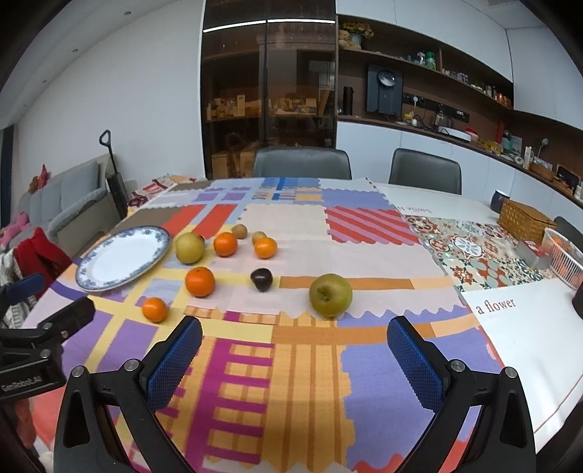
Q: dist the green apple at (331, 295) to the dark plum at (261, 279)? I need it in inches. Tell me briefly.
A: The green apple at (331, 295) and the dark plum at (261, 279) are 3.6 inches apart.
Q: For a two-finger grasp, how wide is the green apple at (331, 295)? I need it in inches. Tell me briefly.
A: For the green apple at (331, 295), the width is 1.9 inches.
Q: depth from camera for the yellow pear at (190, 247)
I need it in inches. Tell me briefly.
A: The depth of the yellow pear at (190, 247) is 12.2 inches.
Q: The blue-and-white plate at (124, 257) — depth? I need it in inches. Tell me briefly.
A: The blue-and-white plate at (124, 257) sits 13.1 inches from the camera.
Q: Please determine how far apart the blue-and-white plate at (124, 257) and the yellow pear at (190, 247) are. I need it in inches. Tell me briefly.
A: The blue-and-white plate at (124, 257) and the yellow pear at (190, 247) are 6.5 inches apart.
